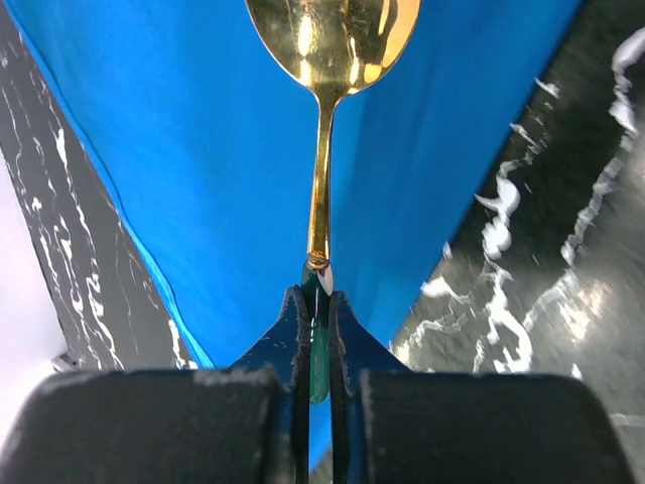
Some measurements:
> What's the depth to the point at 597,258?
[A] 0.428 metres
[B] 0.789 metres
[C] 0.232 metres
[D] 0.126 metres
D
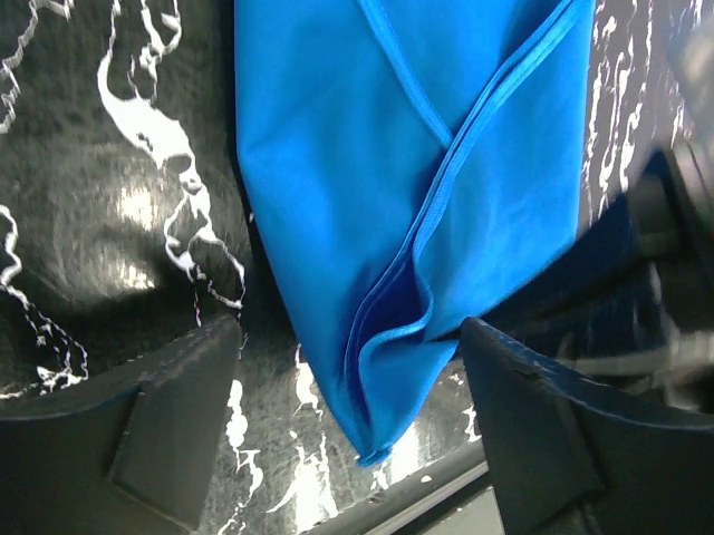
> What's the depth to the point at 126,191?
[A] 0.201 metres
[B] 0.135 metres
B
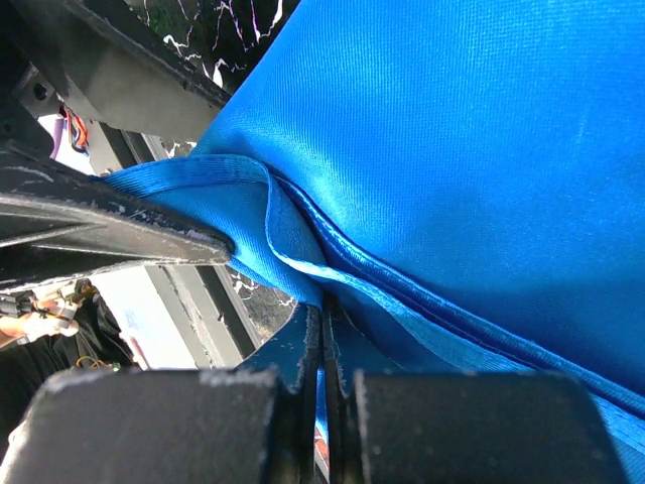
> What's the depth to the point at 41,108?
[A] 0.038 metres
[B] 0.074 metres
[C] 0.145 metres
C
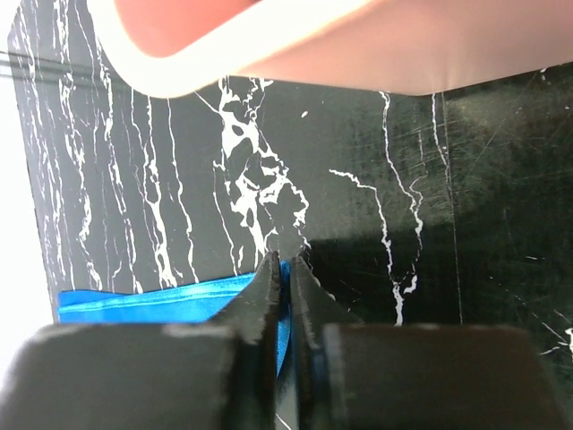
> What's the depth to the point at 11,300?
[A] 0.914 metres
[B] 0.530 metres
B
